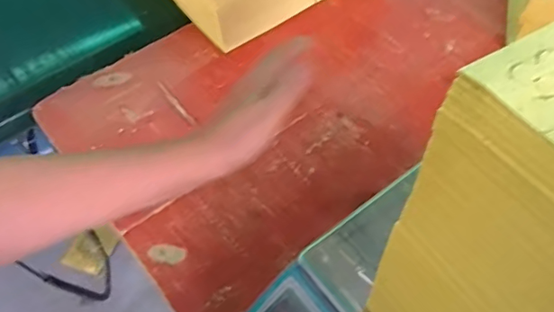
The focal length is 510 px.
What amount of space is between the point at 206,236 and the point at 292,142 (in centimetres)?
15.0

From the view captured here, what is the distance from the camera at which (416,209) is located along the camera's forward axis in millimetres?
292

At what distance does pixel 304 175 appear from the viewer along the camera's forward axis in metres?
0.588

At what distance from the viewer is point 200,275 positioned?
20.77 inches

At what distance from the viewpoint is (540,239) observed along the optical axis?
0.221 metres

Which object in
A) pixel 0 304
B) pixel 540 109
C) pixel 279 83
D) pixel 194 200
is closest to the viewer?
pixel 540 109

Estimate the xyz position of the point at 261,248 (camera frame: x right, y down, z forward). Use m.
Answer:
(-0.014, 0.097, 0.541)

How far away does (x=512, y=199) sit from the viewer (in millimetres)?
222

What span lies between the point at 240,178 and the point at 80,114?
0.720ft

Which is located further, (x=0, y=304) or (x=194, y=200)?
(x=0, y=304)

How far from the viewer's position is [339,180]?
0.583 m

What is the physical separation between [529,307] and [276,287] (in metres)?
0.237

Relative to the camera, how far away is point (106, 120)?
2.096ft

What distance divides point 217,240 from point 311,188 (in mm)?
118

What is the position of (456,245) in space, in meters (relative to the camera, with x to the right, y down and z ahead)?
(0.100, 0.049, 0.277)

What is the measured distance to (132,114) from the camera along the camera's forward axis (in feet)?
2.118

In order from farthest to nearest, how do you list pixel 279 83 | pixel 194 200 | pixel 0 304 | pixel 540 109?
pixel 0 304, pixel 194 200, pixel 279 83, pixel 540 109

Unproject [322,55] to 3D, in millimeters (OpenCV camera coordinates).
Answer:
(63, -135, 680)

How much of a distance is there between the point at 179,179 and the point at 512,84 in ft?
0.930

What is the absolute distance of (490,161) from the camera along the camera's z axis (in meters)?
0.224

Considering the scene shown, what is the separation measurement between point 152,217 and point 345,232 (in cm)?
20.9

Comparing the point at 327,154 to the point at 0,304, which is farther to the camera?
the point at 0,304
